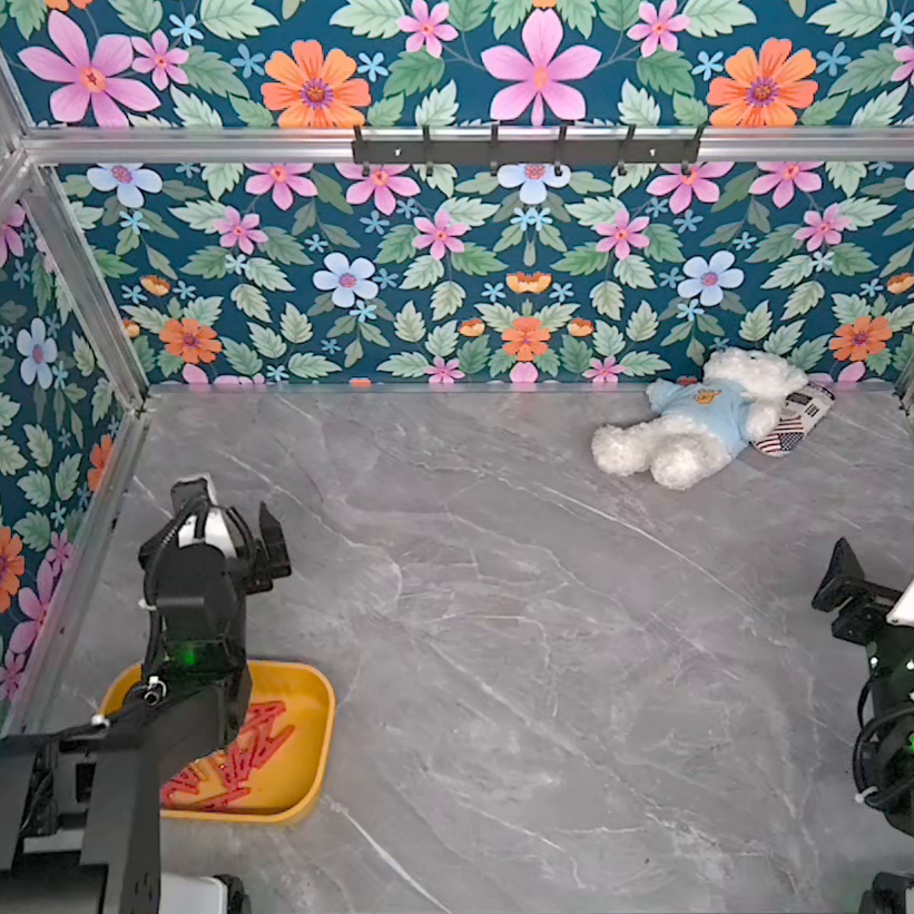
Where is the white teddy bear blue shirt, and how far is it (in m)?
(689, 431), 1.084 m
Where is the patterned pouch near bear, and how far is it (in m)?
(803, 408), 1.159 m
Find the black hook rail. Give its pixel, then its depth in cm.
(374, 148), 93.4 cm
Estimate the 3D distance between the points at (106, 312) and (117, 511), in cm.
27.9
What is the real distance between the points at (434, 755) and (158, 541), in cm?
36.9
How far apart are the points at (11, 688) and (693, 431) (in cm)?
90.4
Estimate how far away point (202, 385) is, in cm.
126.8
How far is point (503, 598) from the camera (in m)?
1.00
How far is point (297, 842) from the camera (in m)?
0.83
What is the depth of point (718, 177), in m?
1.01
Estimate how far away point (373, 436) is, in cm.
116.8
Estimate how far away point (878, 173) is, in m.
1.00
